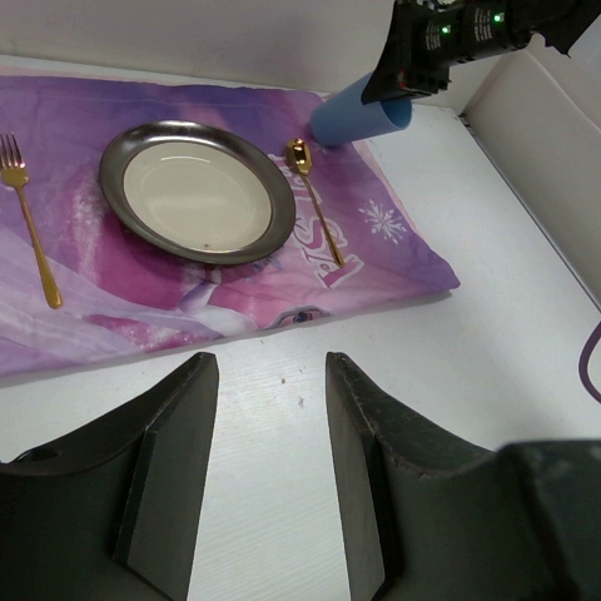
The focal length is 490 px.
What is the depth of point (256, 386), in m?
0.473
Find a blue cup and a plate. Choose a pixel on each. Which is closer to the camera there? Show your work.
Blue cup: pixel (341, 119), depth ≈ 67.0 cm
Plate: pixel (193, 188), depth ≈ 57.0 cm
Comparison: 57.0 < 67.0
Answer: plate
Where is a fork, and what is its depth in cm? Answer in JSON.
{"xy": [10, 159], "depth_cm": 50.2}
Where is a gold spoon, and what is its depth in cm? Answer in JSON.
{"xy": [299, 157], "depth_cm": 67.1}
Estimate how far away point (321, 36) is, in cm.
73.0
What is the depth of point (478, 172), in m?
0.862
